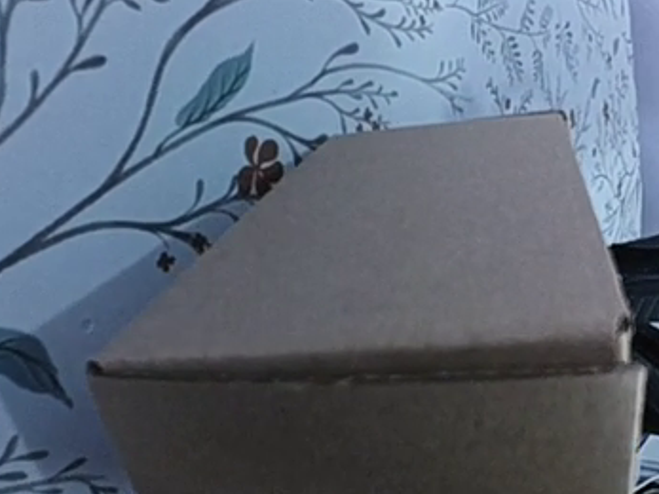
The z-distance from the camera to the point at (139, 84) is 11.8 cm.
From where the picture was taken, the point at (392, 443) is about 6.4 cm away.
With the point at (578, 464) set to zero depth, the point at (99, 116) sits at 5.1 cm.
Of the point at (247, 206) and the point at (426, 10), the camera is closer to the point at (247, 206).
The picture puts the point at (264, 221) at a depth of 10.9 cm.
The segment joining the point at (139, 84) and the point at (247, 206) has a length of 3.9 cm.
